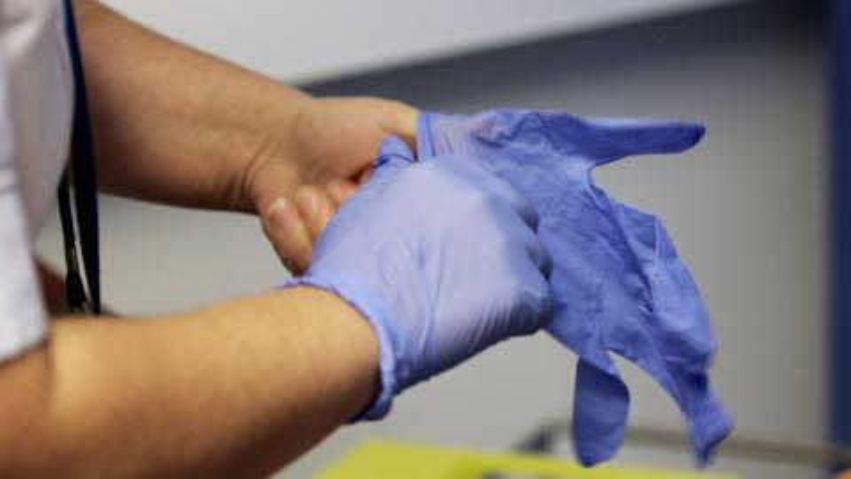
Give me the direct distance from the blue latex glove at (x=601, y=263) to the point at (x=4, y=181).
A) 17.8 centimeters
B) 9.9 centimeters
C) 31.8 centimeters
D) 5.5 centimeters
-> C
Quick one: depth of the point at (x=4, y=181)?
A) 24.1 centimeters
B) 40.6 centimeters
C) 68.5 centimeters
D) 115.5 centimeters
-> C
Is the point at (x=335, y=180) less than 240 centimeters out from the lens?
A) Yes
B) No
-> A
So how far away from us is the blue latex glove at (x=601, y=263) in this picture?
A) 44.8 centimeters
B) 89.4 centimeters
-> B
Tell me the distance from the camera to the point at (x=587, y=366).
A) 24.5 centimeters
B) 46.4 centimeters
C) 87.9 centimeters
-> C
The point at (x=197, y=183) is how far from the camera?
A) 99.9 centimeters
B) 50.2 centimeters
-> A
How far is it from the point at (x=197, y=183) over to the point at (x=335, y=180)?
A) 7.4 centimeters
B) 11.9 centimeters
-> A
